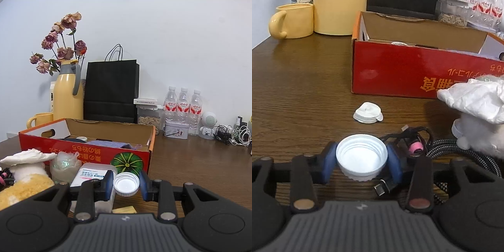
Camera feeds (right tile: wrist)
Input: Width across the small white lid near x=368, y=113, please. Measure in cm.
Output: The small white lid near x=368, y=113: about 2.9cm.
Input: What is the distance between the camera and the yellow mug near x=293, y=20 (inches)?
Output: I'd say 16.4in.
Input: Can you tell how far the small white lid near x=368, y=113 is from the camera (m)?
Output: Looks like 0.206m.
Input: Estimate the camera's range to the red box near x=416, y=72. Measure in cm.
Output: It's 22.8cm away.
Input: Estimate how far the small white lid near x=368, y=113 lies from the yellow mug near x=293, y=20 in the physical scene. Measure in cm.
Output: 33.5cm or so.
